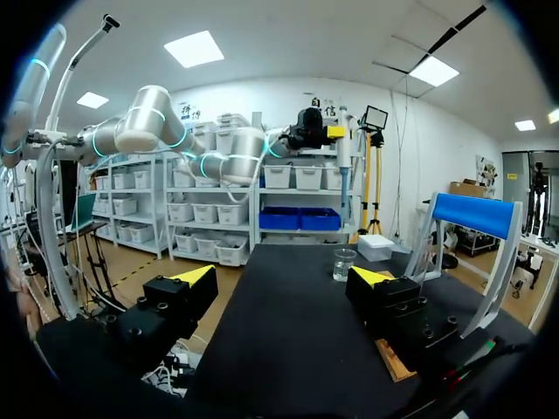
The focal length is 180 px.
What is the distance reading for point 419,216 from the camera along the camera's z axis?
7.483ft

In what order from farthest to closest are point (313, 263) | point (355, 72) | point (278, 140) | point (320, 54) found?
1. point (355, 72)
2. point (320, 54)
3. point (313, 263)
4. point (278, 140)

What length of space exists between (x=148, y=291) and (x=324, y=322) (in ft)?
1.13

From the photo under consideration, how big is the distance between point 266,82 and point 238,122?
0.98 metres

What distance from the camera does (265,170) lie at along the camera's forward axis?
1.85 m

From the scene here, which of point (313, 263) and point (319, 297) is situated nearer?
point (319, 297)

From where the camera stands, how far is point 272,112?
2.34 meters

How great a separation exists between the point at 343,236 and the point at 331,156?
1.05 metres

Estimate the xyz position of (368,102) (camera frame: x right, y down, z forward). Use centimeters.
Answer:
(127.7, -151.9, 226.0)

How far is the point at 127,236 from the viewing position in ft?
7.06

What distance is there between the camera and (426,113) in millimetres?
2209

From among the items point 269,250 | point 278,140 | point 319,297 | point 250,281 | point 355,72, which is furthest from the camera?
point 355,72

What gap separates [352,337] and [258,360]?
176mm

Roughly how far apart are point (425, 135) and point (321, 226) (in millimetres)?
2461

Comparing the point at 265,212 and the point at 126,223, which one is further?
the point at 126,223

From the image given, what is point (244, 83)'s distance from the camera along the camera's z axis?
2.31 meters

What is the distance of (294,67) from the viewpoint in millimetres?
2038

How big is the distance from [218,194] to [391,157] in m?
2.56

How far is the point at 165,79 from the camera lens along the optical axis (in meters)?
1.94

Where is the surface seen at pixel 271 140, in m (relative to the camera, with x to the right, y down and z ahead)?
(-0.037, -0.195, 0.544)

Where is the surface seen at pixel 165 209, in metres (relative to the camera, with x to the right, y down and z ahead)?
(-1.496, 0.081, 2.002)

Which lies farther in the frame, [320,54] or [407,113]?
[407,113]

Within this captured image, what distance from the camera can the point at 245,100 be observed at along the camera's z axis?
2.34 meters
